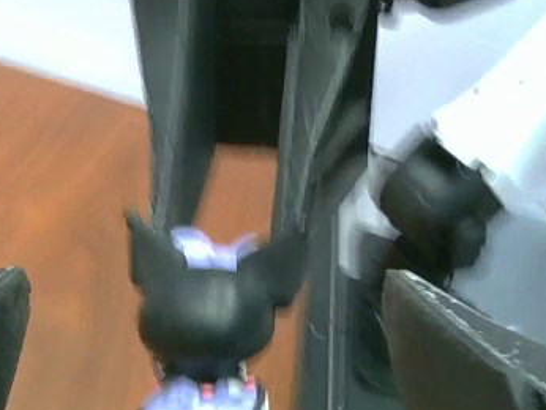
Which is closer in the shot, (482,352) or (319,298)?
(482,352)

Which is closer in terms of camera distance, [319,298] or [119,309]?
[119,309]

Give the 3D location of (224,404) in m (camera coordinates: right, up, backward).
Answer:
(-0.012, -0.047, -0.147)

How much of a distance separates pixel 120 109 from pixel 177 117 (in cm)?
53.3

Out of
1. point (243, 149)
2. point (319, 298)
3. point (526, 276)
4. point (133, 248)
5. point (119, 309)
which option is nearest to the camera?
point (133, 248)

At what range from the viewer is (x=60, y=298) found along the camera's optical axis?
1.404ft

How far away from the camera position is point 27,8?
72.9cm

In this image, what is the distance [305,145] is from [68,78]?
0.608 metres

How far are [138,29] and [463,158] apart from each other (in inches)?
12.31

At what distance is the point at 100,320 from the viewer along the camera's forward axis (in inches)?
16.65

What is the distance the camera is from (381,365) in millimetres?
466

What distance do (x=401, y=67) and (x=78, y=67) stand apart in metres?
0.399

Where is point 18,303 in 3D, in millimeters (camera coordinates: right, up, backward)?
(-59, -23, -139)

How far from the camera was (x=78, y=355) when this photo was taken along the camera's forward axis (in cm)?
39.3

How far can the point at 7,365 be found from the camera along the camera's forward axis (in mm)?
133

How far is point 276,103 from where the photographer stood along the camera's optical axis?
219 mm

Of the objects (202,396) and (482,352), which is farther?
(202,396)

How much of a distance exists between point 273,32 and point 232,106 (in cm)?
3.2

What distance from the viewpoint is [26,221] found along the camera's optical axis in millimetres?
482

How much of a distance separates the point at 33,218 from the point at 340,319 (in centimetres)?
25.9

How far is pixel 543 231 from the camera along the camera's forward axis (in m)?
0.727

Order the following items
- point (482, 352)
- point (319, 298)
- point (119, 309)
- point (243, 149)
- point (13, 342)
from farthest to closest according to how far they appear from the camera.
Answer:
point (319, 298) > point (119, 309) > point (243, 149) > point (13, 342) > point (482, 352)

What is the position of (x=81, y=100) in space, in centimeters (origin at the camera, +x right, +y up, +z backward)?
(-21.4, 11.7, -67.2)
